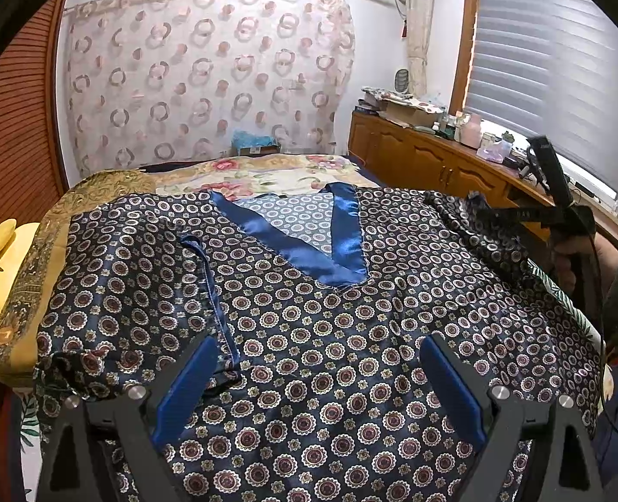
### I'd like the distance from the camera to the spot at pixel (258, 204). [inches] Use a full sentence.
The spot at pixel (258, 204) has a depth from the camera of 14.5 inches.

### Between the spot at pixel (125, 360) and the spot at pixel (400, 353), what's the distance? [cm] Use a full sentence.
The 3D distance between the spot at pixel (125, 360) and the spot at pixel (400, 353) comes to 20.2 centimetres.

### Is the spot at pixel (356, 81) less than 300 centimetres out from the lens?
yes

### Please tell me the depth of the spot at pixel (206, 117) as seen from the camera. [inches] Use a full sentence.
Looking through the camera, the spot at pixel (206, 117) is about 67.6 inches away.

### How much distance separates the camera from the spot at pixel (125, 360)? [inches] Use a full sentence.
From where the picture was taken, the spot at pixel (125, 360) is about 4.9 inches away.

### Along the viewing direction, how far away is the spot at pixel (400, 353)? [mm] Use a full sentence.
From the viewpoint of this photo, the spot at pixel (400, 353) is 195 millimetres away.

